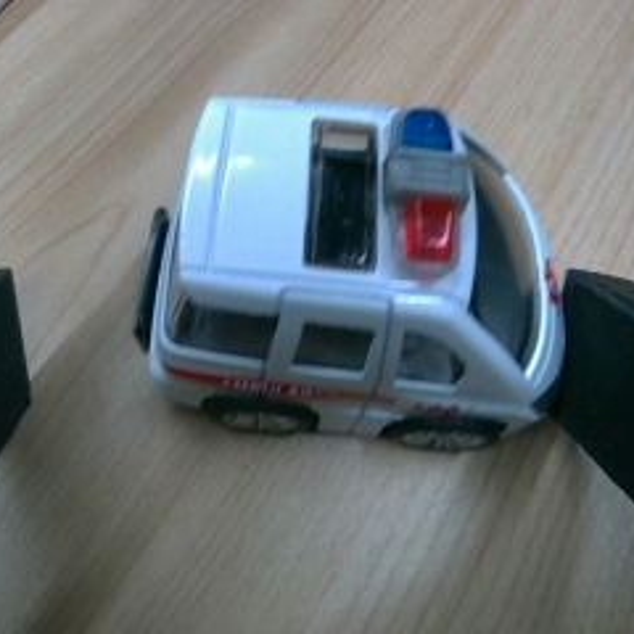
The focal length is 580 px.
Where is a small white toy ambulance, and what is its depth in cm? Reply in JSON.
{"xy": [347, 313], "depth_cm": 7.6}
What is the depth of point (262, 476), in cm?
9.4
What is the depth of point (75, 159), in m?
0.117
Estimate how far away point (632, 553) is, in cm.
9.1
